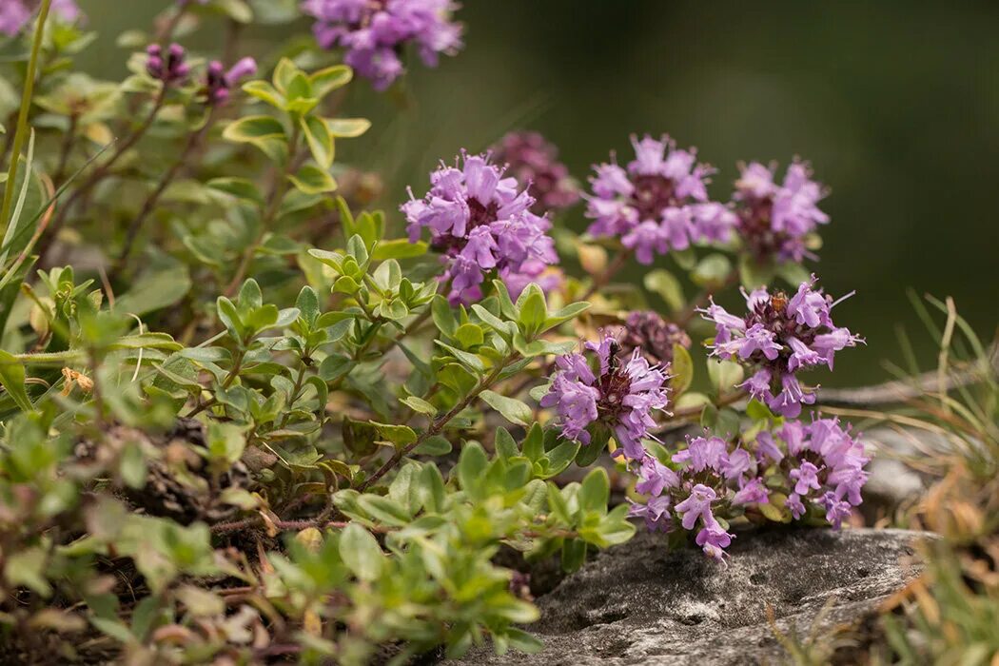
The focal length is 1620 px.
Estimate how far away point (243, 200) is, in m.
0.200
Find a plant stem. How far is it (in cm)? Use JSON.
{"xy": [102, 172], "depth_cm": 20.8}
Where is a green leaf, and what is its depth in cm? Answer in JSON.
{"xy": [156, 288], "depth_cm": 19.6}
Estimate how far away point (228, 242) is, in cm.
19.8
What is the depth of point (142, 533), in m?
0.143
